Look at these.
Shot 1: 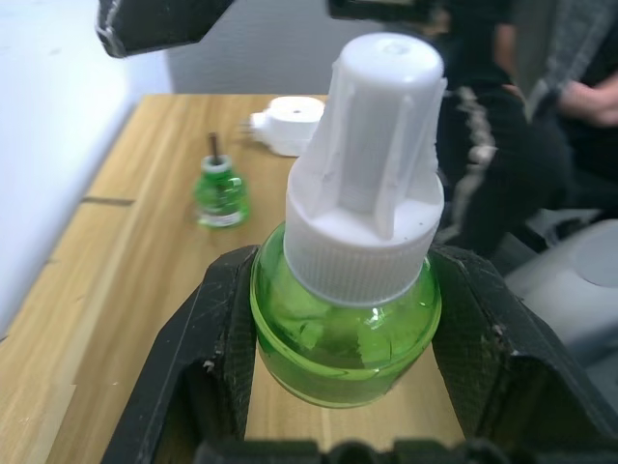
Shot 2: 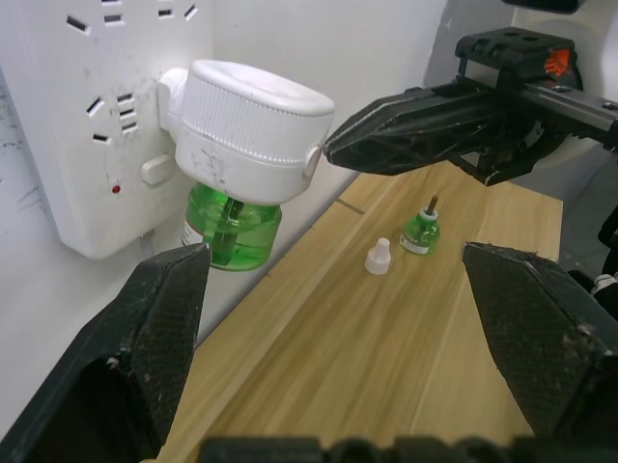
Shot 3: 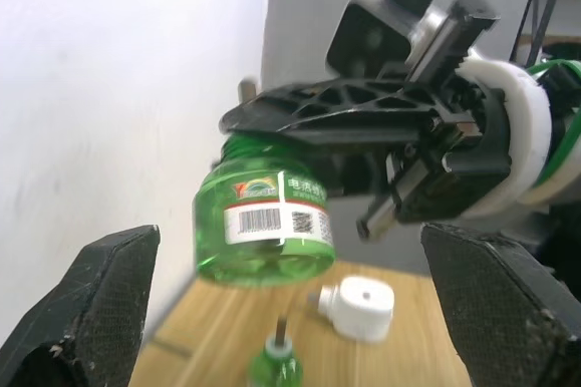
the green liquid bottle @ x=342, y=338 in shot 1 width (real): 25 millimeters
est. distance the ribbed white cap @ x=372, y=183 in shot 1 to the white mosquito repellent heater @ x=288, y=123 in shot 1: 331 millimeters
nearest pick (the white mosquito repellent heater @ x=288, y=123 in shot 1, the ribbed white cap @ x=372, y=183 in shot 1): the ribbed white cap
